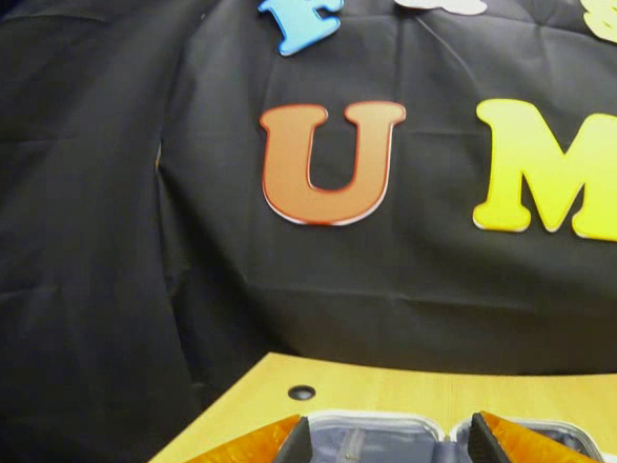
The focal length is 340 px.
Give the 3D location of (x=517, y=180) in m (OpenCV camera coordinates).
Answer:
(0.371, -0.120, 0.518)

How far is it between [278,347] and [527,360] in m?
0.546

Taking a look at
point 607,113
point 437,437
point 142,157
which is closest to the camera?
point 437,437

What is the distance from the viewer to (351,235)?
0.638 meters

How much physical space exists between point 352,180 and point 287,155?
158mm

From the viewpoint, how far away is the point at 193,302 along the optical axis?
754 millimetres

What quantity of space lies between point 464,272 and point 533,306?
0.524ft

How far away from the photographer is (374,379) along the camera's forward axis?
0.576 m

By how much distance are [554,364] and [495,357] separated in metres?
0.139

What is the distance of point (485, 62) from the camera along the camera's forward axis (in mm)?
541

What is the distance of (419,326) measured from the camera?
588mm

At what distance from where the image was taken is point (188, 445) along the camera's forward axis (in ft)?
1.239

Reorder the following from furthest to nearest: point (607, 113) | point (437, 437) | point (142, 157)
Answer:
point (142, 157)
point (607, 113)
point (437, 437)

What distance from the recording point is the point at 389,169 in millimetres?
613

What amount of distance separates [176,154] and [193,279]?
1.085 ft

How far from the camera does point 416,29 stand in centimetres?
60.0

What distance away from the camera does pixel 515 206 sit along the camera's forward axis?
51.9 cm

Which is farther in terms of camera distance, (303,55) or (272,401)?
(303,55)

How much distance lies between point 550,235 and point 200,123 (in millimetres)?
791

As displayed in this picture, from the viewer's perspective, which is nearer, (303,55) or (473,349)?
(473,349)

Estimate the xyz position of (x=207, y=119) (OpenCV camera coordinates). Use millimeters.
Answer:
(-250, -299, 726)

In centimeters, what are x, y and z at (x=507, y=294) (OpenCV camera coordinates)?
(36.2, 12.5, 52.3)

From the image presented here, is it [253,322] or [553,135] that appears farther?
[253,322]
